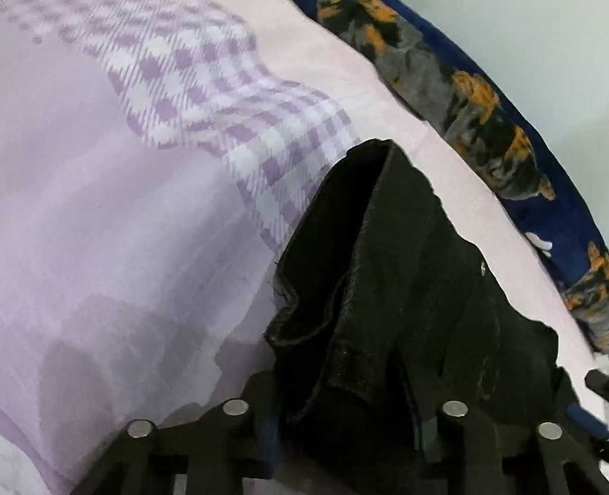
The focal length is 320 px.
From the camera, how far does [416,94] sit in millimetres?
361

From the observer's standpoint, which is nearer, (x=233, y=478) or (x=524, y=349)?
(x=233, y=478)

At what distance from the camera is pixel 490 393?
0.557 feet

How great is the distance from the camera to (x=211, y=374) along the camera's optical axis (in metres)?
0.101

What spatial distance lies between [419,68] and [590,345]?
2.535ft

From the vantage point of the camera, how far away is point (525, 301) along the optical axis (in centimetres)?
32.7

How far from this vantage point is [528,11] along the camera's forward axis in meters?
0.326

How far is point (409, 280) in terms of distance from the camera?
124 mm

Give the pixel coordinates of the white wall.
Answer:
(579, 11)

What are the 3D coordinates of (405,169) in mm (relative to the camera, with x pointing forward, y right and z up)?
(144, 47, 37)

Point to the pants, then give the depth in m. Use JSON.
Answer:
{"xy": [395, 274], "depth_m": 0.116}

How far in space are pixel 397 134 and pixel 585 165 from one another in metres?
0.460

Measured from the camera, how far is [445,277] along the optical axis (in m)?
0.155

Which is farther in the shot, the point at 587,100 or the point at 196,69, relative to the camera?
the point at 587,100

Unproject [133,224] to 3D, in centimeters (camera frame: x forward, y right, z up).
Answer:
(10.5, -6.2, 0.9)

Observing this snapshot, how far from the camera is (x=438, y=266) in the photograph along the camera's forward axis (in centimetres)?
15.0

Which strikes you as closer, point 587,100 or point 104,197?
point 104,197

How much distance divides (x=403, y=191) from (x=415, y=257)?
3.0 cm

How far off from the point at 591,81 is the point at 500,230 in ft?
1.182
